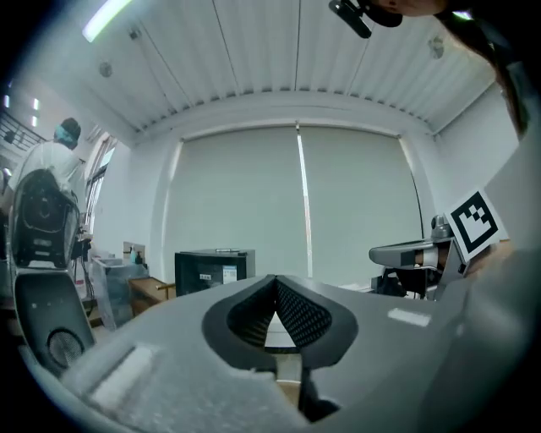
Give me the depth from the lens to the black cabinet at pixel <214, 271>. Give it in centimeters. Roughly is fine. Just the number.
54
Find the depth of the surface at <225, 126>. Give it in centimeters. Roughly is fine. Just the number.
152
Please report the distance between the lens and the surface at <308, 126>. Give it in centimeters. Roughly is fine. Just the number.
152
